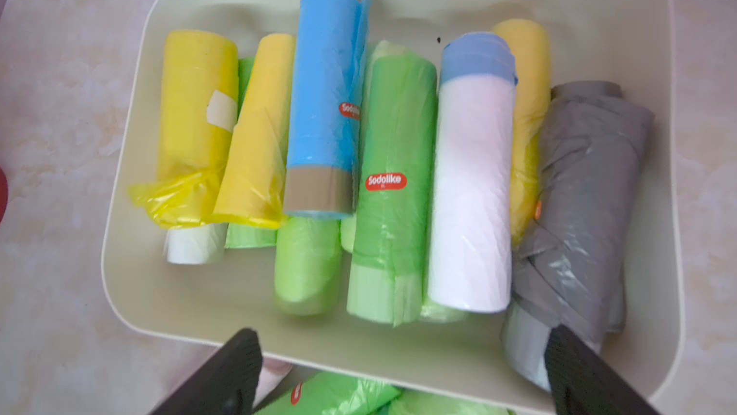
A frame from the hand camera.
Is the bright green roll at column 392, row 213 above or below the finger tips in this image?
above
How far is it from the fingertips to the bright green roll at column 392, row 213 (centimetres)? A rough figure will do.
10 centimetres
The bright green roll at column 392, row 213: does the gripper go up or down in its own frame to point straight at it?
down
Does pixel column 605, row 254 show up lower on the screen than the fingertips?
no
